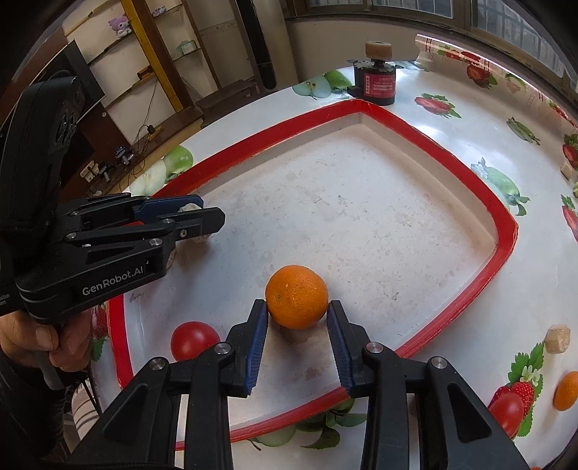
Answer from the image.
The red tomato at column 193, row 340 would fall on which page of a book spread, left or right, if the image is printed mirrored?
Right
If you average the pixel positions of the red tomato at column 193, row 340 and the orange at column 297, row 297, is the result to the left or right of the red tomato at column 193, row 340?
Right
